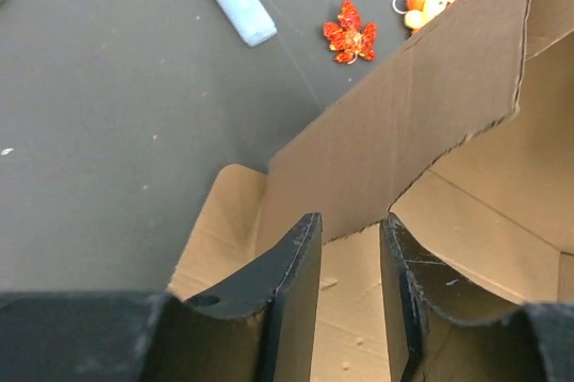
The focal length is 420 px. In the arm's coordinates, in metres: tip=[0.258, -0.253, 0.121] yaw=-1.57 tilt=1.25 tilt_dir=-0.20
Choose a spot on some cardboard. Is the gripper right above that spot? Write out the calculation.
Cardboard: pixel (517, 133)
Where the gripper would land: (344, 223)
Gap right in the picture ≈ 0.129 m
Gap up in the picture ≈ 0.070 m
Picture right, in the arm's axes = (cos(yaw), sin(yaw)) = (cos(-1.57), sin(-1.57)) = (0.001, -1.000)
Picture up, in the arm's axes = (-sin(yaw), cos(yaw)) = (1.000, 0.001)
Move = gap right × picture right + gap up × picture up = 0.129 × (0.001, -1.000) + 0.070 × (1.000, 0.001) = (0.070, -0.129) m
Goal = tip + move = (0.258, -0.253) + (0.070, -0.129) = (0.328, -0.382) m
Distance to move = √(0.070² + (-0.129)²) = 0.147 m
Lined up (within 0.02 m)? 0.147 ≥ 0.02, so no
